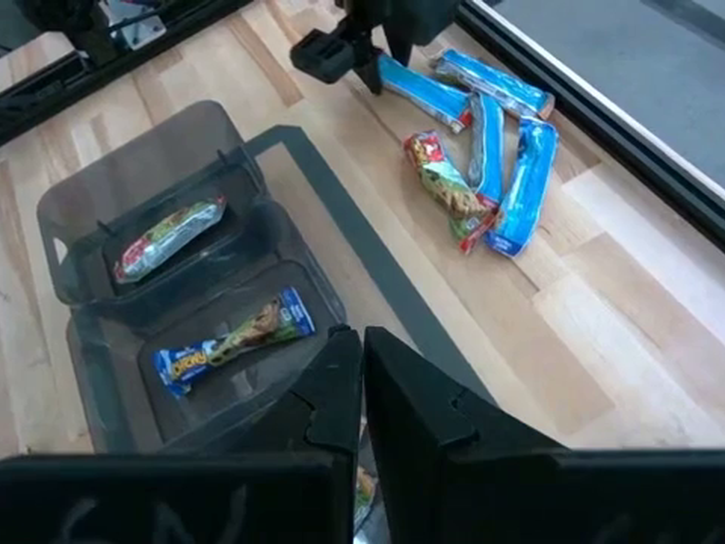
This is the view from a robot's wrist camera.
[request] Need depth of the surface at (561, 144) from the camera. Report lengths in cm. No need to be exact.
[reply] Seen from the camera, the surface at (561, 144) lies at a depth of 46 cm.
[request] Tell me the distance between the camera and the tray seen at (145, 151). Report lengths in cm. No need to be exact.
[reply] The tray seen at (145, 151) has a depth from the camera of 46 cm.
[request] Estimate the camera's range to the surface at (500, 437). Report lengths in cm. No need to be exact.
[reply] Relative to the camera, the surface at (500, 437) sits at a depth of 6 cm.
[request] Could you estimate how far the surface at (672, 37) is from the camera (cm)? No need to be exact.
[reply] From the look of it, the surface at (672, 37) is 157 cm from the camera.
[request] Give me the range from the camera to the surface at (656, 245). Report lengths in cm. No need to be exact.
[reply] Relative to the camera, the surface at (656, 245) sits at a depth of 40 cm.
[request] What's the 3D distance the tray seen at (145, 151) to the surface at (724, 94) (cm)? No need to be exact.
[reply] The distance of the tray seen at (145, 151) from the surface at (724, 94) is about 162 cm.
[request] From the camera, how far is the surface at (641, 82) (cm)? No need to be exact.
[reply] From where the picture was taken, the surface at (641, 82) is about 151 cm away.
